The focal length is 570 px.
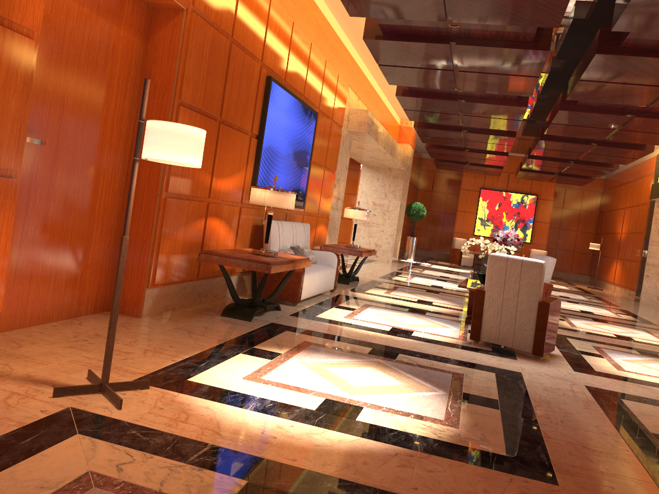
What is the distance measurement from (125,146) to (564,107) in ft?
23.0

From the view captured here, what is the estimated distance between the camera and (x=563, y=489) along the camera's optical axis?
2.63m

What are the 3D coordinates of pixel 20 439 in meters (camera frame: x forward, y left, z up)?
(2.35, 1.27, -0.88)

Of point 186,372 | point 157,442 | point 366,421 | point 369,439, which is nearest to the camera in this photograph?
point 157,442

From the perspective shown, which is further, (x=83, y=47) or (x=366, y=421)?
(x=83, y=47)

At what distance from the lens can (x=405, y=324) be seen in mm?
6436

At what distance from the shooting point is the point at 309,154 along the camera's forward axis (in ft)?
27.6

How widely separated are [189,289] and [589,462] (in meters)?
3.83

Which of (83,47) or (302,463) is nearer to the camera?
(302,463)

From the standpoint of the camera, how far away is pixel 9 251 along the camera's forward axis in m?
3.33

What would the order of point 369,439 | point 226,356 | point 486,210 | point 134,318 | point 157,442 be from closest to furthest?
point 157,442
point 369,439
point 226,356
point 134,318
point 486,210

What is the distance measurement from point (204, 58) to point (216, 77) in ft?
0.98

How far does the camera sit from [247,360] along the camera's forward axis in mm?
4011

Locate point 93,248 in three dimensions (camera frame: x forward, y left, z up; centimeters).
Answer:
(461, 191, -20)

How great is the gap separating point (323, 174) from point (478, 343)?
441 cm

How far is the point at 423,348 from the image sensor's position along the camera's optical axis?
17.3 ft

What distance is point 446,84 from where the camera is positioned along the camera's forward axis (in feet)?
27.9

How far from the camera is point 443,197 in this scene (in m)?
23.1

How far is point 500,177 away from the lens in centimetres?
2049

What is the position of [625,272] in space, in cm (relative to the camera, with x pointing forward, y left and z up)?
(1665, -865, -141)

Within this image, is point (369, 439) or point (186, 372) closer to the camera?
point (369, 439)

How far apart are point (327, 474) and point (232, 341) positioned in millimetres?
2207

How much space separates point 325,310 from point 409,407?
3.16 metres
